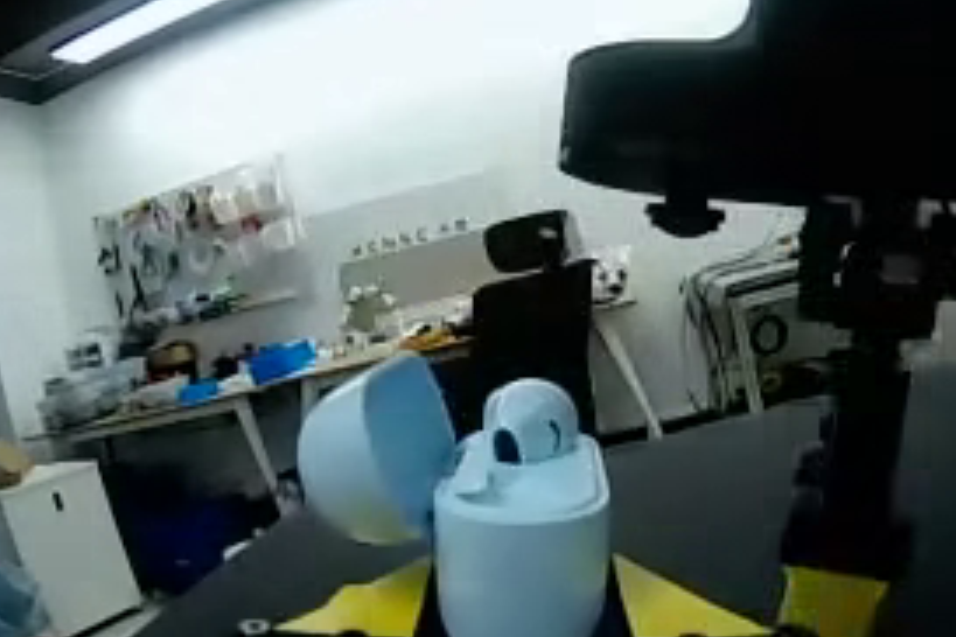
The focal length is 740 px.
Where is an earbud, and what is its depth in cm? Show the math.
Location: (527, 418)
Endpoints: (485, 435), (571, 406)
Apparent size = sqrt((571 - 485)**2 + (435 - 406)**2) = 91 px
Actual size ~ 1.4 cm
Distance = focal length * actual size / apparent size = 740 * 1.4 / 91 = 11.4 cm
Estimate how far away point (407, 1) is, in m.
3.17
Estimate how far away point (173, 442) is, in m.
3.06
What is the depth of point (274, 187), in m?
3.21
